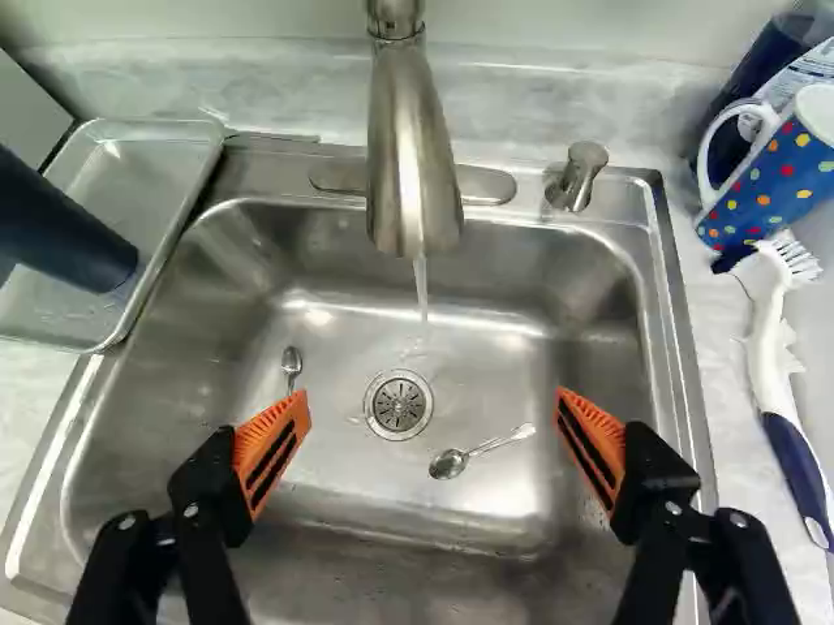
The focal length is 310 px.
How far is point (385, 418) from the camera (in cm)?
49.8
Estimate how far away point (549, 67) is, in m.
0.333
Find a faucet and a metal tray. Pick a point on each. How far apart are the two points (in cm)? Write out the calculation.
Faucet: pixel (413, 156), depth ≈ 14.6 cm
Metal tray: pixel (145, 145), depth ≈ 43.5 cm
Gap in the image plane ≈ 43.5 cm
Depth gap = 43.5 - 14.6 = 28.9 cm
Distance = √(gap in the image plane² + depth gap²) = √(43.5² + 28.9²) = 52.2 cm
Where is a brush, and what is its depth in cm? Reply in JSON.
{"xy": [776, 378], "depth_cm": 27.8}
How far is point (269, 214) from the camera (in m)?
0.412
